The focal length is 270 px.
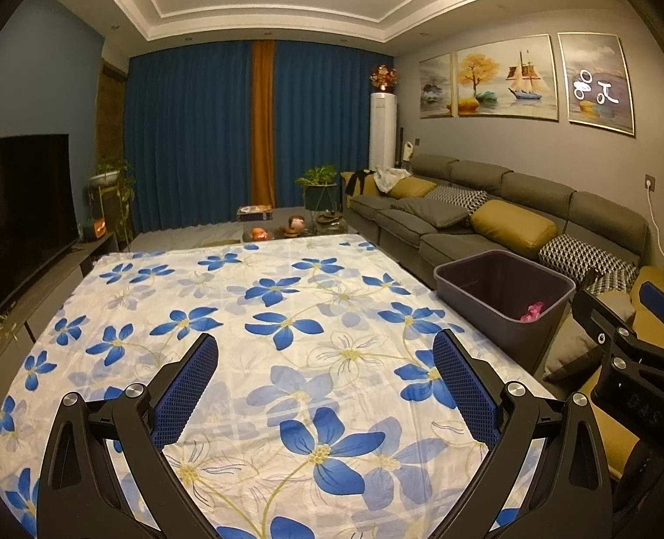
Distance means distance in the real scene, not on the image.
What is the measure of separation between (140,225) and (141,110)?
1490mm

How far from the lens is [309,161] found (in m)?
3.210

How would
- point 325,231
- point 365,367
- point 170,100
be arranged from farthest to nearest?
point 170,100
point 325,231
point 365,367

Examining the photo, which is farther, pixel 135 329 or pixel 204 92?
pixel 204 92

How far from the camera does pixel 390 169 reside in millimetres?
2778

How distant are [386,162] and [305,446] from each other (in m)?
3.422

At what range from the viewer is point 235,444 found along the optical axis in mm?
202

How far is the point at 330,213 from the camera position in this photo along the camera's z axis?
1.134 meters

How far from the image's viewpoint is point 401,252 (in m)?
1.951

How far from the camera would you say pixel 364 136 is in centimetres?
329.7

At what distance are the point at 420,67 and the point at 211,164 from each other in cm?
287.6

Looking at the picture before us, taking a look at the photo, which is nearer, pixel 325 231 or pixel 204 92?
pixel 325 231

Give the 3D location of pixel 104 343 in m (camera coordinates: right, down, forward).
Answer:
(-0.352, 0.119, 0.289)

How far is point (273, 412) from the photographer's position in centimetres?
24.4

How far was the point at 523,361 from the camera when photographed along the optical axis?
1.062ft

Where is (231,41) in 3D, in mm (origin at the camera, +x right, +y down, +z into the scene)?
(-1221, -2804, 2196)

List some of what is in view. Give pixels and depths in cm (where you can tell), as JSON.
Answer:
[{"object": "pink scrap", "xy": [532, 311], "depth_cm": 42.2}, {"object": "TV", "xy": [19, 211]}, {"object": "flowered tablecloth", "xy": [263, 324], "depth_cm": 38.2}, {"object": "low glass table", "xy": [276, 222]}]

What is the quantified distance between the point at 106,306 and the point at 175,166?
117.90 inches
